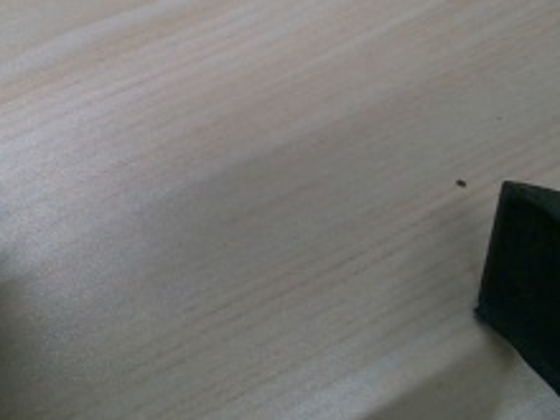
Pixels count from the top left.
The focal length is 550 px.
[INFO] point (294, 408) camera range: 10 cm
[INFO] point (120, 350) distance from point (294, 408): 3 cm
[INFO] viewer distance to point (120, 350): 9 cm
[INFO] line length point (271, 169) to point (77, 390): 5 cm
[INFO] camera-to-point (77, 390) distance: 9 cm
